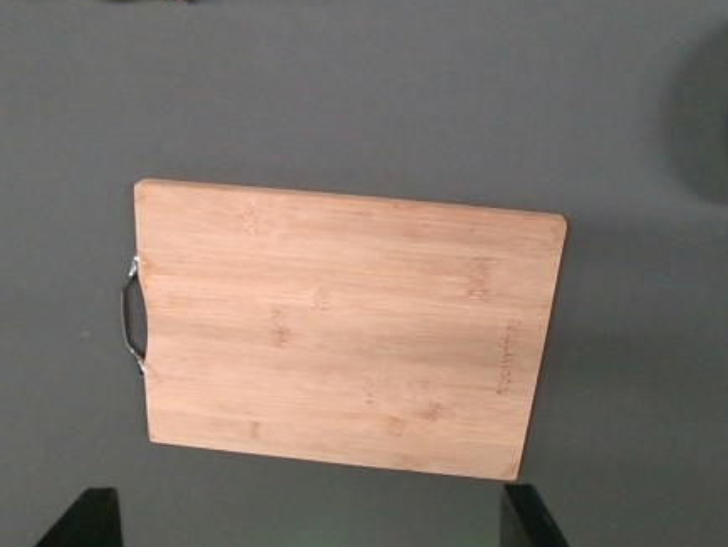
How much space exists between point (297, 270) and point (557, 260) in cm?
20.1

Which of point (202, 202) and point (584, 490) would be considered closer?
point (202, 202)

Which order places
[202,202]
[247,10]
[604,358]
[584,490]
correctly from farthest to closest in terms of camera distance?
[584,490], [604,358], [202,202], [247,10]

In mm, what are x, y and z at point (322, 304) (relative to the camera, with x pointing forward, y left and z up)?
(521, 33, -25)

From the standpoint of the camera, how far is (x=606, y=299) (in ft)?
1.70

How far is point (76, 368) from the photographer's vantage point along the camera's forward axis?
570mm

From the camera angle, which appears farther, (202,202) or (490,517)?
(490,517)

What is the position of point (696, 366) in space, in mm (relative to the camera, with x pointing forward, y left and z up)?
(534, -273, -77)

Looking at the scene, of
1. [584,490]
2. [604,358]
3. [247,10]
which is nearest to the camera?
[247,10]

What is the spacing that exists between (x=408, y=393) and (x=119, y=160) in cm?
29.8

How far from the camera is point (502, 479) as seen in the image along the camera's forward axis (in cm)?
57.1

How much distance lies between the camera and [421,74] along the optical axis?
46.9 centimetres

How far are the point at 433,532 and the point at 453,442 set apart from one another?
0.363ft

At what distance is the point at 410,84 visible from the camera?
0.47m

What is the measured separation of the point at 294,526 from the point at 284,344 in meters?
0.20

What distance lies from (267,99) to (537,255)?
0.23m

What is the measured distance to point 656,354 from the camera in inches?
20.95

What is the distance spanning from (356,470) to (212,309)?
7.83 inches

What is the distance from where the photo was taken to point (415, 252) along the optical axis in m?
0.50

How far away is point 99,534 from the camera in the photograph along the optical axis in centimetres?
13.7

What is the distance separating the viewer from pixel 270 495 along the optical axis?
60.4 cm

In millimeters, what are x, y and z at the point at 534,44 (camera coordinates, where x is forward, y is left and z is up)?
(457, -119, 160)

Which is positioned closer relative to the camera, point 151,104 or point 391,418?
point 151,104
